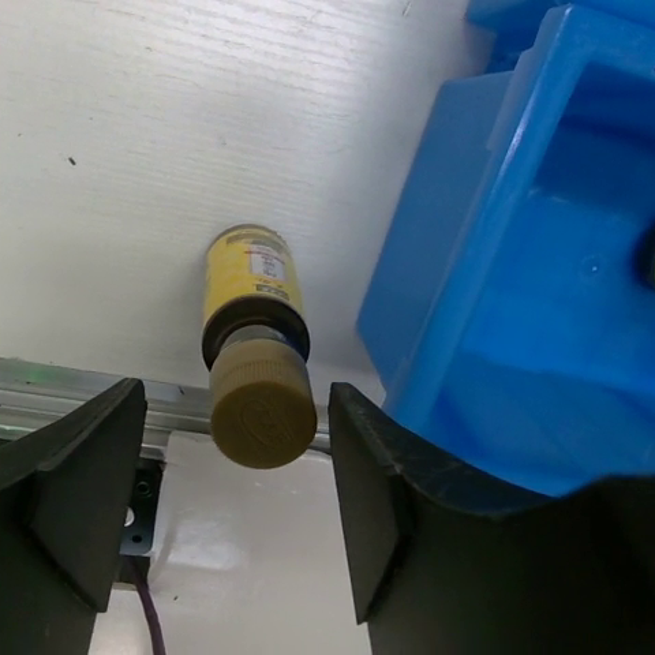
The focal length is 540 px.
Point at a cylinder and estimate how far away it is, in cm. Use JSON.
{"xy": [255, 333], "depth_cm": 15.8}
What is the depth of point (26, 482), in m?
0.08
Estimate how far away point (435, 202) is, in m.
0.21
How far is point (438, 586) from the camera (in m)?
0.06
